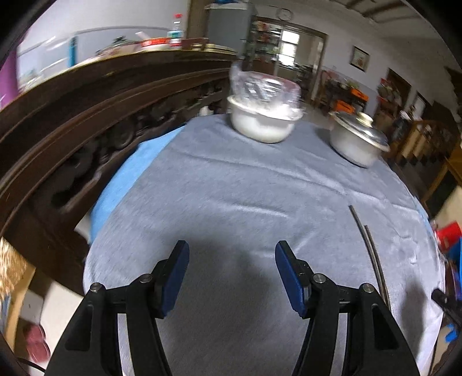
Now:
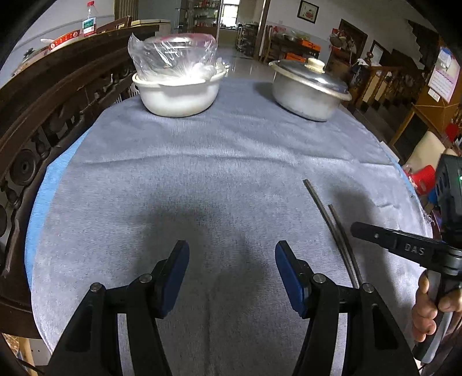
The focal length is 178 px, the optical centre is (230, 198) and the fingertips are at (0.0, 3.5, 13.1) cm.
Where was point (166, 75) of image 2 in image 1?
[260, 106]
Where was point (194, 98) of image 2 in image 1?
[277, 130]
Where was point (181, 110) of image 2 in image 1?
[265, 136]
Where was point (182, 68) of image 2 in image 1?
[273, 105]
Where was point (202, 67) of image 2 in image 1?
[289, 108]
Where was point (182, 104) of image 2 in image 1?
[267, 132]
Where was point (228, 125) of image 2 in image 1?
[298, 157]
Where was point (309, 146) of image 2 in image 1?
[353, 184]
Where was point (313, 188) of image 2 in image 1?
[355, 212]
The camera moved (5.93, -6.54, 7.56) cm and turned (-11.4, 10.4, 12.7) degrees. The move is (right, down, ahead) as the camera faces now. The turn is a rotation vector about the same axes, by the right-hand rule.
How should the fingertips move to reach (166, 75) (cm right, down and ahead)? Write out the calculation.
Same point in image 1: (260, 106)
Lens distortion: too large to triangulate
Depth ≈ 21.8 cm
Right of the camera ≈ -10.2 cm
Down from the camera ≈ -19.5 cm
Offset = (right, down, depth) - fingertips = (-10.2, -19.5, 21.8) - (0.0, 3.5, 13.1) = (-10.2, -23.0, 8.7) cm
Is that point where the fingertips would close? no
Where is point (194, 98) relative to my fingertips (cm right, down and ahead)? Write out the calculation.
Same point in image 1: (277, 130)
Lens distortion: too large to triangulate
Depth ≈ 27.0 cm
Right of the camera ≈ -6.3 cm
Down from the camera ≈ -17.4 cm
Offset = (right, down, depth) - fingertips = (-6.3, -17.4, 27.0) - (0.0, 3.5, 13.1) = (-6.3, -20.9, 13.9) cm
Is that point where the fingertips would close? no
